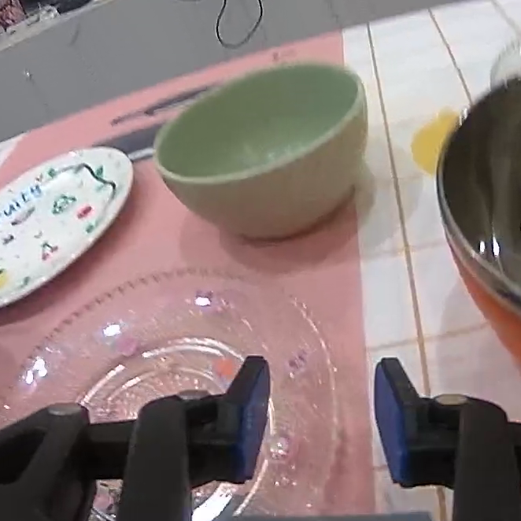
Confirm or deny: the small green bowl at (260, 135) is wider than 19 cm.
No.
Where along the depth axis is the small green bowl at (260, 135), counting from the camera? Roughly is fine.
It's about 0.30 m away.
